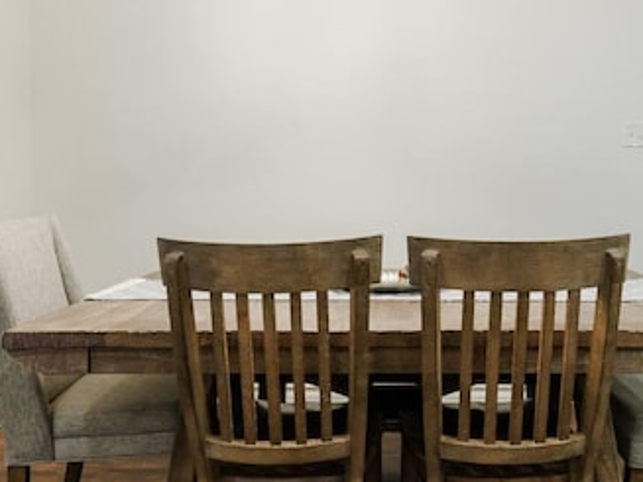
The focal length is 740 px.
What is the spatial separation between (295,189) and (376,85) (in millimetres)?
607

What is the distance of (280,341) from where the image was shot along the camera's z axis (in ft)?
5.10

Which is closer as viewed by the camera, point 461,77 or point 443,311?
point 443,311

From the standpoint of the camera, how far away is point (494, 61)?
10.9ft

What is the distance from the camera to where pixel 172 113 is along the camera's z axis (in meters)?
3.42

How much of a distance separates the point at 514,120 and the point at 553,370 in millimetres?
2024

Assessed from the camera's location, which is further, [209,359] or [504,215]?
[504,215]

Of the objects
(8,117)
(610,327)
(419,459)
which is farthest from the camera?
(8,117)

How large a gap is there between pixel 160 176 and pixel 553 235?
183cm

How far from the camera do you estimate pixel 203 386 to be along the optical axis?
5.01ft

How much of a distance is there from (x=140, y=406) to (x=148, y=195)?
1713 millimetres

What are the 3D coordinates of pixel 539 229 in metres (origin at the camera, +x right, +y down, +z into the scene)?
(1.01, -0.06, 3.38)

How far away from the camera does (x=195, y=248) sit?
1.42 meters

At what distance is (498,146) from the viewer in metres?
3.35

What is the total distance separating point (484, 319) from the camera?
5.62 ft

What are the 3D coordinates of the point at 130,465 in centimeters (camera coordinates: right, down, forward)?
(-68, 80, 275)

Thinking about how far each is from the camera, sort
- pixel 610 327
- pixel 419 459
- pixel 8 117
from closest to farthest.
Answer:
pixel 610 327 → pixel 419 459 → pixel 8 117

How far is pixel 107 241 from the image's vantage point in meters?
3.47

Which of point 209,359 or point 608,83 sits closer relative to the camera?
point 209,359

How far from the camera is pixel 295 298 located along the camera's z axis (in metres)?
1.42

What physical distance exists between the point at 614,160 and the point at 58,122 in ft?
8.45

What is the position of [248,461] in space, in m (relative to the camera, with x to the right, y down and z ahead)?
(-0.14, 0.44, 1.53)

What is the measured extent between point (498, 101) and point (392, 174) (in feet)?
1.94
